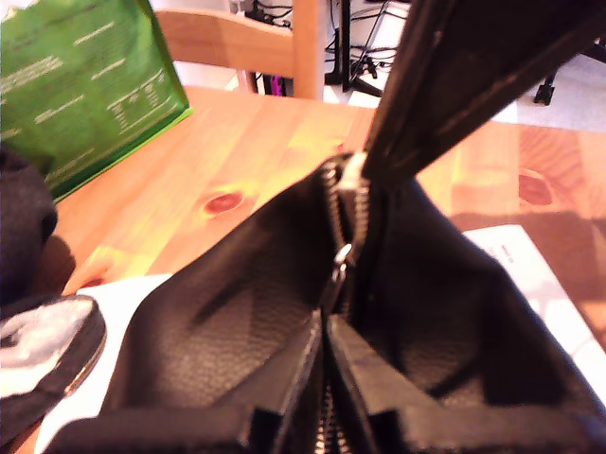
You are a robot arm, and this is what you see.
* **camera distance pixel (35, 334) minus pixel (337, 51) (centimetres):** -74.1
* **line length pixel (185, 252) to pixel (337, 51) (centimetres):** 81.6
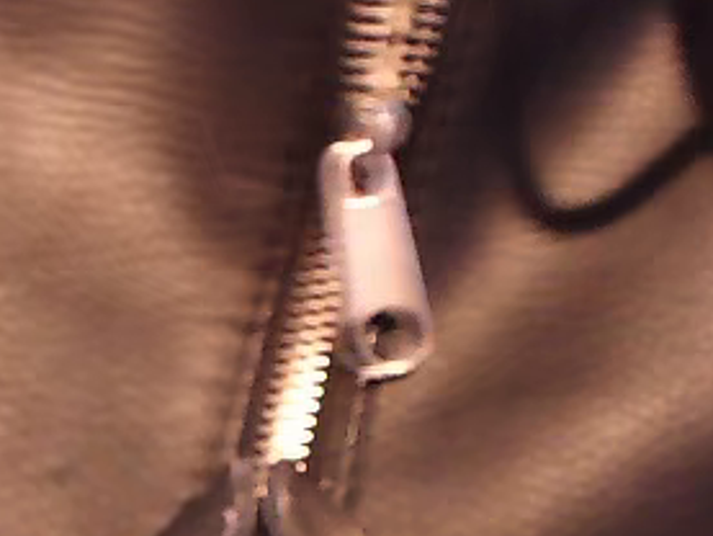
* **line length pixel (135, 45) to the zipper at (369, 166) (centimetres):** 3.3
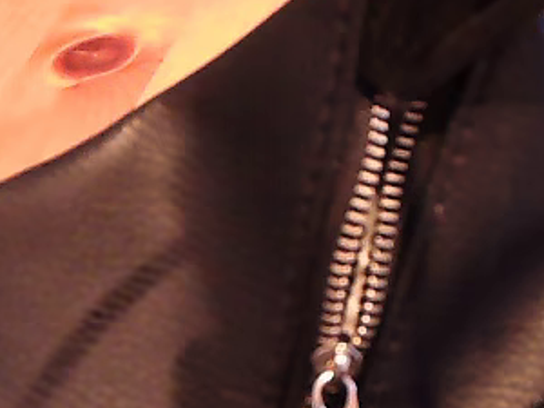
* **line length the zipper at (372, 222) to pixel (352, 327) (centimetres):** 1.7
